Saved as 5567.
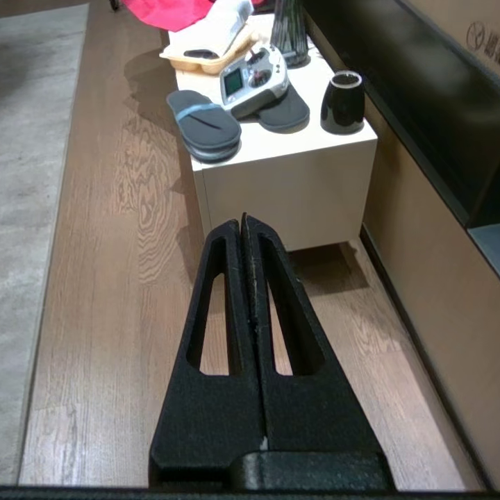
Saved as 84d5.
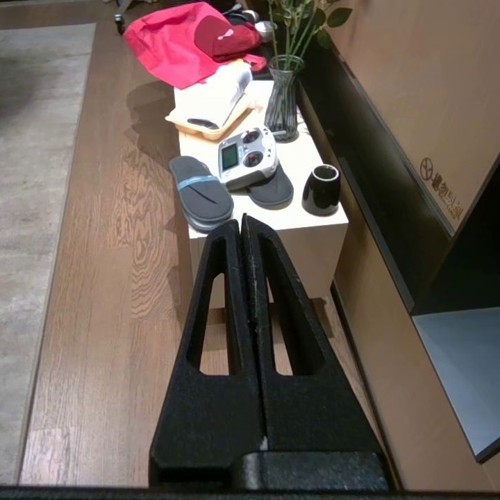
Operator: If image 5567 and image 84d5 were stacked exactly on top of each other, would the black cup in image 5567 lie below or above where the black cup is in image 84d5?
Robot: Above.
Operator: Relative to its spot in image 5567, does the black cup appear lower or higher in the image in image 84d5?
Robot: Lower.
